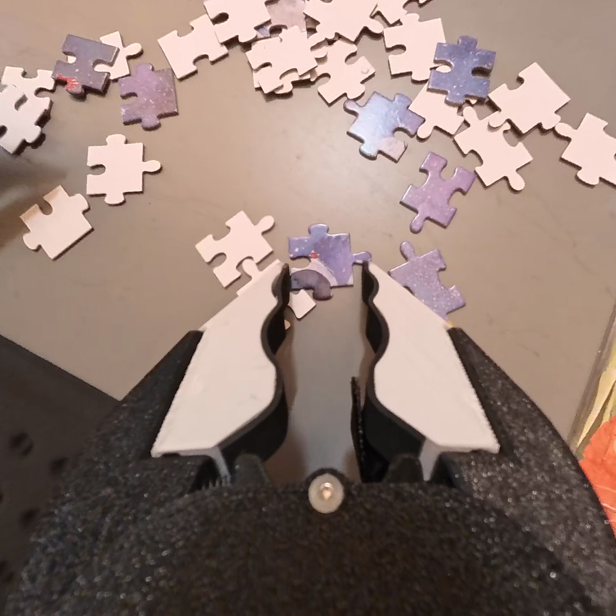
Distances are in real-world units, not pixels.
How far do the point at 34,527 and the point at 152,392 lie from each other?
12.4 centimetres

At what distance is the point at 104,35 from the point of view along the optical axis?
0.179 meters

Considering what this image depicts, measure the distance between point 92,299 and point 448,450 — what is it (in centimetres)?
18.1

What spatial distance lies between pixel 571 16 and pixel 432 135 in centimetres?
9.8

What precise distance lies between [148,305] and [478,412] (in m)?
0.157

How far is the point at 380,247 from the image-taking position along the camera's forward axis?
0.501 ft

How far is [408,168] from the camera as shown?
0.153 m

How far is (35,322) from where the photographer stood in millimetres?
173

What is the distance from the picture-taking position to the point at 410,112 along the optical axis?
0.502 ft

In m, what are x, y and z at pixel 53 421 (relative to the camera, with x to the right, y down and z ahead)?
(-0.113, 0.050, 0.149)

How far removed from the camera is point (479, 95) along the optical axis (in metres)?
0.148

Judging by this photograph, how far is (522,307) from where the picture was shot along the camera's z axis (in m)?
0.141

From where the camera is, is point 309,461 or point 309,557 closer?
point 309,557

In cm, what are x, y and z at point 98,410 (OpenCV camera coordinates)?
(-9.8, 4.7, 15.5)

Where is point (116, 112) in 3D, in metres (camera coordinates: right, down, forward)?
(-0.106, -0.110, 0.176)

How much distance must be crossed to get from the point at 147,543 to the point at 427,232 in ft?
0.496

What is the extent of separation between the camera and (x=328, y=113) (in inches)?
6.30

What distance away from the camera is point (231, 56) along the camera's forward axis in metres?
0.169

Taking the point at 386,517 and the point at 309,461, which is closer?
the point at 386,517

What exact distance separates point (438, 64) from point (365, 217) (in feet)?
0.303
